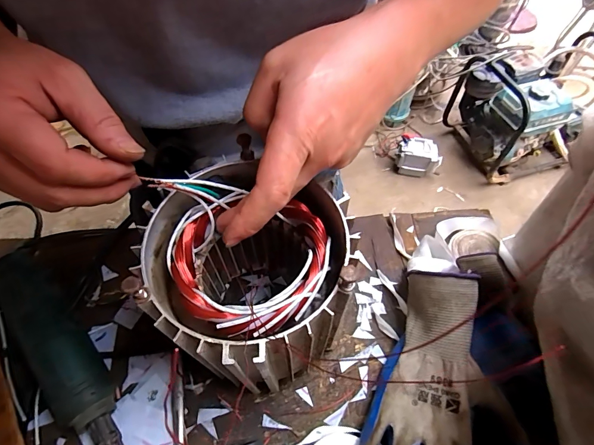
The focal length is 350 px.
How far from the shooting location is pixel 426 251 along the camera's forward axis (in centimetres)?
38.9

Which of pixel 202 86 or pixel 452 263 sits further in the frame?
pixel 452 263

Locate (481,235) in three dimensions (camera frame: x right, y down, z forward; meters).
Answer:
(0.204, 0.015, 0.392)

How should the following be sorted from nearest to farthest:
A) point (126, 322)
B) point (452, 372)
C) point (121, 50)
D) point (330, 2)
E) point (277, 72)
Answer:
point (277, 72), point (330, 2), point (121, 50), point (452, 372), point (126, 322)

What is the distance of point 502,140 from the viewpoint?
141.8 centimetres

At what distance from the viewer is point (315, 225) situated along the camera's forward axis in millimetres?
251

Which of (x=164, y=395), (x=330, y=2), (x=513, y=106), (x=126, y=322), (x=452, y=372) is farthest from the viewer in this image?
(x=513, y=106)

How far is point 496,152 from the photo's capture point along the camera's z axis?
57.83 inches

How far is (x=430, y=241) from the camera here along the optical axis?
1.292 ft

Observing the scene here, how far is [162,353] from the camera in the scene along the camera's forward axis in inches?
14.19

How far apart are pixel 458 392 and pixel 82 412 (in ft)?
1.011

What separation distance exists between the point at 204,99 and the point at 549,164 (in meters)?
1.849

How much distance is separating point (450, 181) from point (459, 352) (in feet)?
4.733

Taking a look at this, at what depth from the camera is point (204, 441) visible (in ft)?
1.043

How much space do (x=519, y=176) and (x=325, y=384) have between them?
1687 mm

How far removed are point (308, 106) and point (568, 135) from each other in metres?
1.804

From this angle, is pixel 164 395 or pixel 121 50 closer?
pixel 121 50

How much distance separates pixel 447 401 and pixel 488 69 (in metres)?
1.449

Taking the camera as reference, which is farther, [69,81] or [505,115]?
[505,115]

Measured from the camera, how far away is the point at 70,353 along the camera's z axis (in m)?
0.314

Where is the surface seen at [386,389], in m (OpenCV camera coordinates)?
(0.077, 0.143, 0.303)

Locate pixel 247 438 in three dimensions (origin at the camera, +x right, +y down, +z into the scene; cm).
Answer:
(-4.4, 19.3, 31.7)

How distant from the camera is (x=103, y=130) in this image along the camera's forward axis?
20.7 cm
